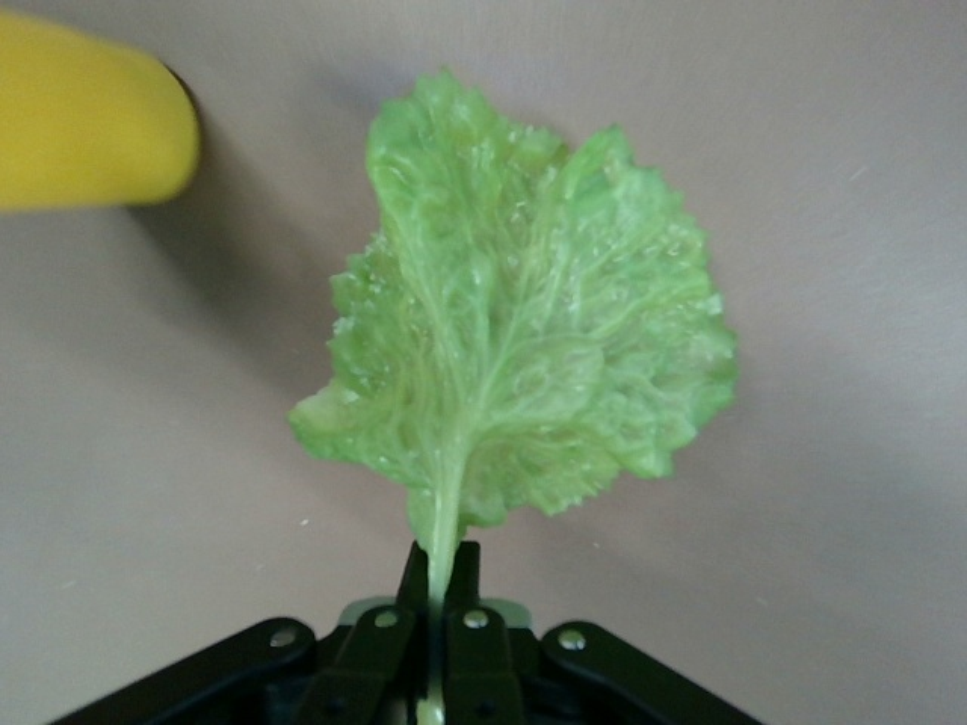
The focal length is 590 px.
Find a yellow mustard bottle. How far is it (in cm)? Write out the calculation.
Location: (98, 121)
Opposite edges: (99, 40), (99, 204)
Size in pixels = 204 - 40 = 164 px
Actual size: about 4.4 cm
Distance from the camera = focal length * actual size / size in pixels = 590 * 4.4 / 164 = 15.8 cm
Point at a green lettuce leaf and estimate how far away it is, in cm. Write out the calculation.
Location: (532, 343)
Opposite edges: (327, 457), (661, 176)
Size in pixels = sqrt((661 - 327)^2 + (457 - 176)^2) = 436 px
Actual size: about 11.4 cm
Distance from the camera = focal length * actual size / size in pixels = 590 * 11.4 / 436 = 15.4 cm
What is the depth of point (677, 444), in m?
0.15
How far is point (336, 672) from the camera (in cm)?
9.5
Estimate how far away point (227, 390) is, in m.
0.22
